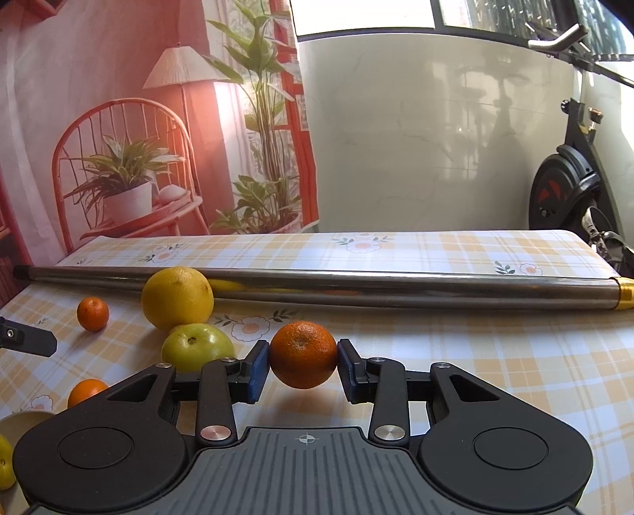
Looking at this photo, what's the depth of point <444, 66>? 88.6cm
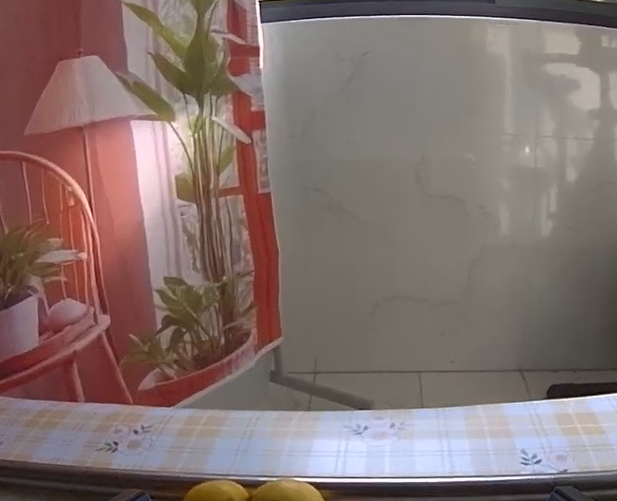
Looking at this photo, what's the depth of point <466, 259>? 155.7cm
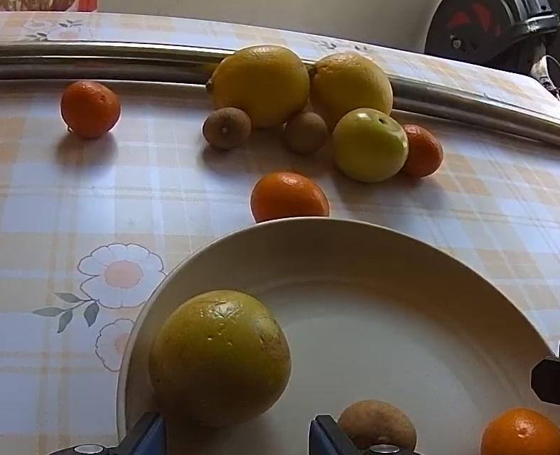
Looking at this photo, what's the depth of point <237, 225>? 27.4cm
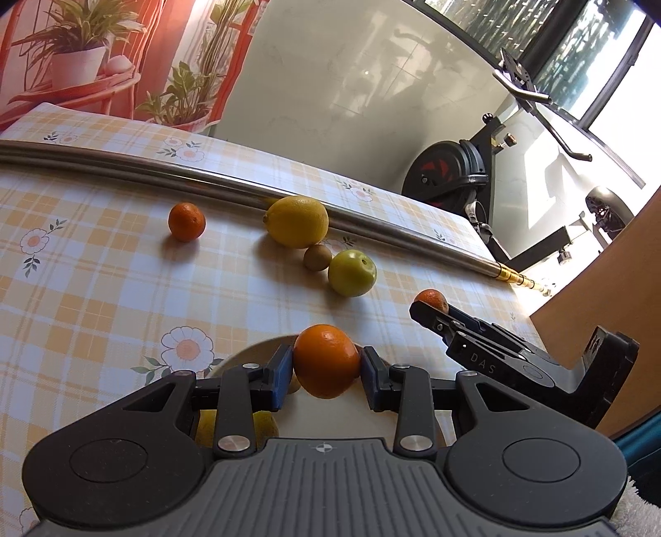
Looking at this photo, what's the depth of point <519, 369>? 18.0cm
